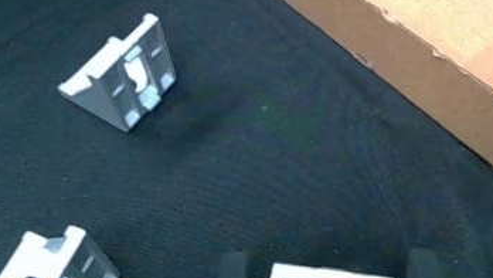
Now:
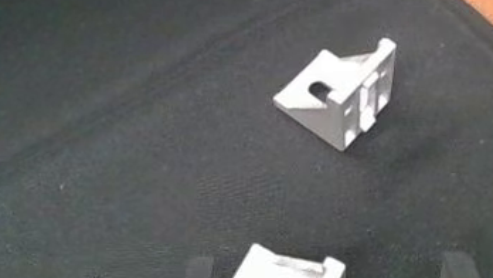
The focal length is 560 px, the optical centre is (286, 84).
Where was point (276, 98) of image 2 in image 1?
[61, 87]
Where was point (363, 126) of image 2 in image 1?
[146, 105]
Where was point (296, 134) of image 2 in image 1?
[82, 120]
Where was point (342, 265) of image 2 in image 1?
[82, 232]
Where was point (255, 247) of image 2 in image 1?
[28, 235]
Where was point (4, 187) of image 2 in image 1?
out of view
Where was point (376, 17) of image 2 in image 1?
[170, 2]
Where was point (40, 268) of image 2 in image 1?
out of view
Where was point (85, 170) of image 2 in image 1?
out of view
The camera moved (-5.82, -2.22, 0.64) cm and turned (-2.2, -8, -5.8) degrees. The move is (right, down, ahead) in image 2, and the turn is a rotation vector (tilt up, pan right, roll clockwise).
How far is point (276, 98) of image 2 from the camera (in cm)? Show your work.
Match in image 1: (61, 87)
Lens distortion: small
Without the rotation = (61, 87) rotated by (2.2, 8, 5.8) degrees = (149, 48)
Disparity in x = 149 − 276 = -127 px
Pixels from centre = 149 − 286 = -137 px
Depth = (focal length × move right − pixels from centre × move ahead) ÷ disparity = (560 × (-5.82) − (-137) × 0.64) ÷ (-127) = (-3259.2 − (-87.68)) ÷ (-127) = -3171.52 ÷ (-127) = 25.0 cm
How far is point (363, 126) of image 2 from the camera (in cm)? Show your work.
Match in image 1: (146, 105)
Lens distortion: small
Without the rotation = (146, 105) rotated by (2.2, 8, 5.8) degrees = (226, 73)
Disparity in x = 226 − 363 = -137 px
Pixels from centre = 226 − 286 = -60 px
Depth = (focal length × move right − pixels from centre × move ahead) ÷ disparity = (560 × (-5.82) − (-60) × 0.64) ÷ (-137) = (-3259.2 − (-38.4)) ÷ (-137) = -3220.8 ÷ (-137) = 23.5 cm
